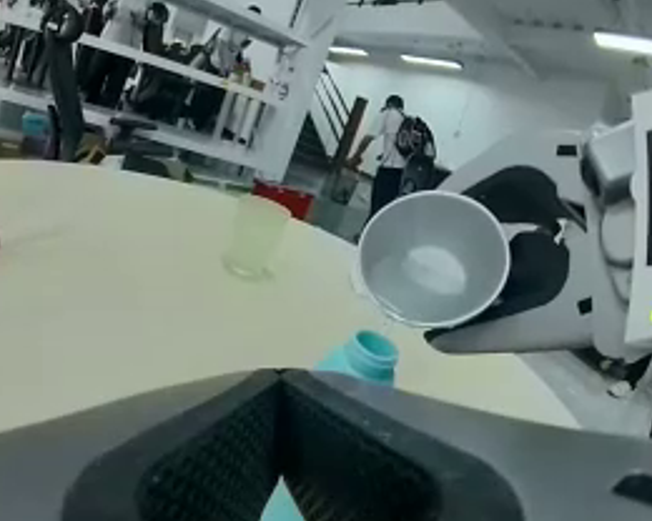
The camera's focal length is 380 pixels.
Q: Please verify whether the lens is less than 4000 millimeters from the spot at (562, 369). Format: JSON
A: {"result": true}
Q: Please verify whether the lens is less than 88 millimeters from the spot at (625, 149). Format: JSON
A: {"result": false}
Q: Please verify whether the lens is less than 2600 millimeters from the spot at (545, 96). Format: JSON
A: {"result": false}
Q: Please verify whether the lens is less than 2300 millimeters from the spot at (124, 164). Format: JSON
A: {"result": true}
